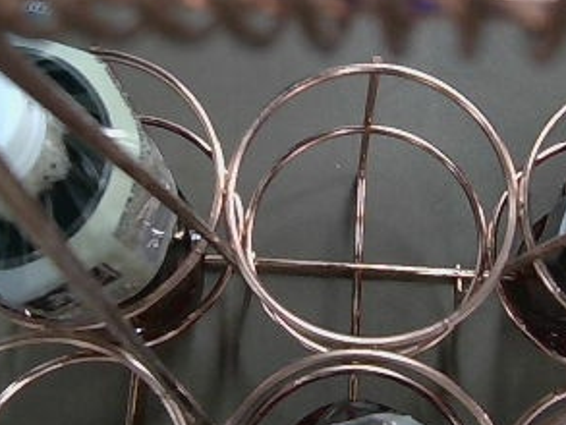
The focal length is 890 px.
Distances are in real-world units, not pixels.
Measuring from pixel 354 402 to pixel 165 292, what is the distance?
0.122 metres

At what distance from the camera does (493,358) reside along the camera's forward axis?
1.178 ft

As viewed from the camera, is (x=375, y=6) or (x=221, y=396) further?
(x=221, y=396)

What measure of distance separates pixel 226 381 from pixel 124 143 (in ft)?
0.593

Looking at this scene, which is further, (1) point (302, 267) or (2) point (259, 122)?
(1) point (302, 267)

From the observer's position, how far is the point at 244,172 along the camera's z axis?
1.258 feet

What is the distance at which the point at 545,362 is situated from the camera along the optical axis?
1.176 ft

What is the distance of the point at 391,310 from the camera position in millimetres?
367

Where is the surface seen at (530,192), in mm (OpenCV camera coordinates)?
(106, -9, 378)

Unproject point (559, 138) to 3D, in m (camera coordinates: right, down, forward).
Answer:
(0.120, -0.032, 0.382)

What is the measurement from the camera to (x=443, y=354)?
0.360 m

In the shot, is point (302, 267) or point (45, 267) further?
point (302, 267)

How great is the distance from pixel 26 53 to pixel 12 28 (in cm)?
12.1

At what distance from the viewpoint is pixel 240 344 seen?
366 millimetres

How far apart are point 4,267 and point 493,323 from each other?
0.735 feet

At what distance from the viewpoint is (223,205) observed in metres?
0.266

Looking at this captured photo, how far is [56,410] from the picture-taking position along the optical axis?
0.363 metres
